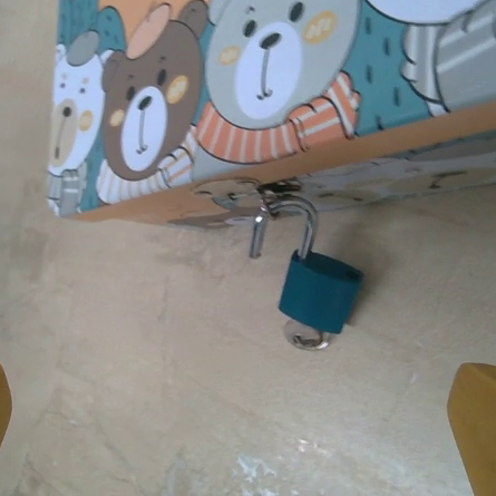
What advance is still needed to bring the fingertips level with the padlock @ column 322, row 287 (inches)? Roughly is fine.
2
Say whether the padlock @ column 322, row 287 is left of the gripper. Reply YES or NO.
NO
